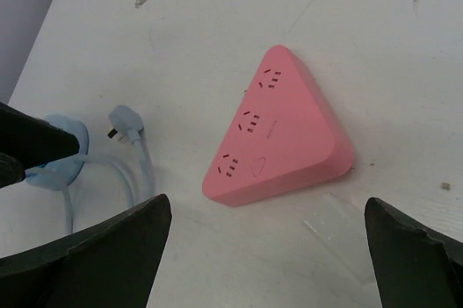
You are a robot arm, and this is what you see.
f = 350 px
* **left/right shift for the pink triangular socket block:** right by 0.4 inches
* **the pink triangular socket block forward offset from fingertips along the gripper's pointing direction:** 3.9 inches
